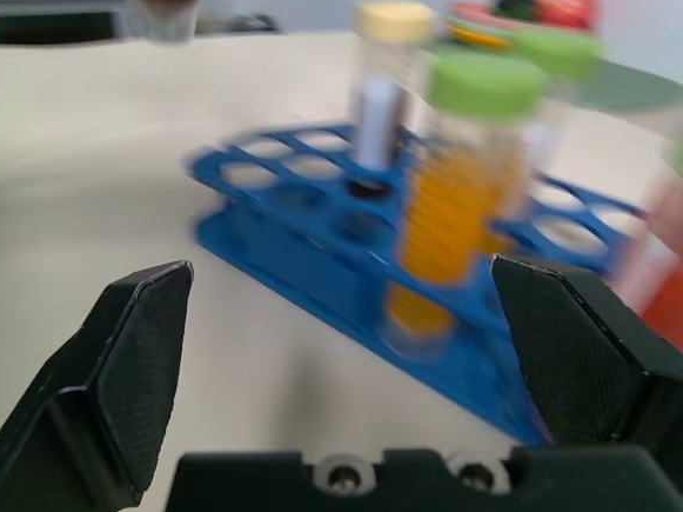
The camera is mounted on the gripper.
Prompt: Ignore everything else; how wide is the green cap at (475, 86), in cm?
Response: approximately 3.1 cm

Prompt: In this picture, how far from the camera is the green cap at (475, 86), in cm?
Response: approximately 12.7 cm

